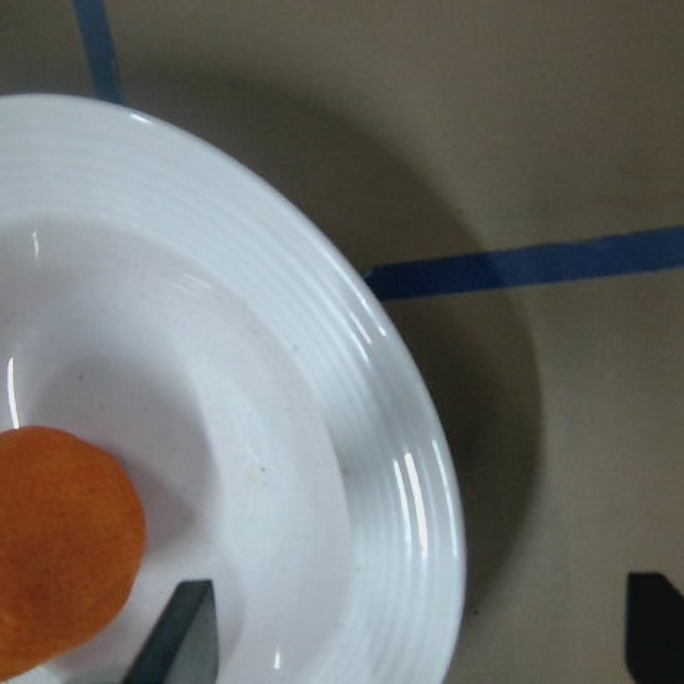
Q1. Report the distance the orange at (23, 520) lies ahead of the fingertips along the gripper's heading.
A1. 2.2 cm

Q2. For alignment with the orange at (23, 520), how should the TCP move across and up or down in its own frame?
A2. 10.5 cm to the left, 1.0 cm up

Q3. In tool terms, how much left/right and up/down until the tool tip points at the white round plate at (110, 286)?
A3. 8.6 cm to the left, 7.3 cm up

Q4. What's the range from the camera to the white round plate at (110, 286)?
A4. 19.3 cm

